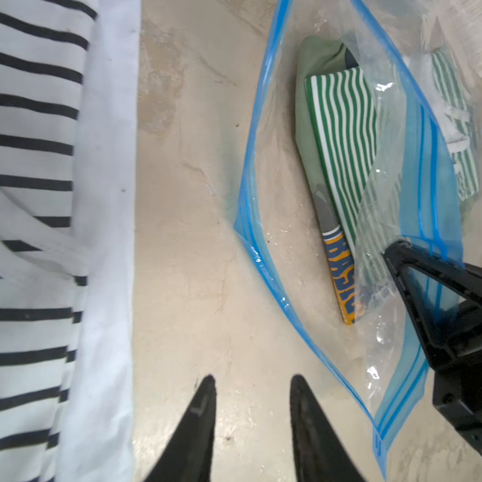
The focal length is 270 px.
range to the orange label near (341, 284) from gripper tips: 7.1 in
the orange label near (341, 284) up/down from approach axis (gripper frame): down 2.7 in
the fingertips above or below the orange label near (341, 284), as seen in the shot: below
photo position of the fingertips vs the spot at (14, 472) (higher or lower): higher
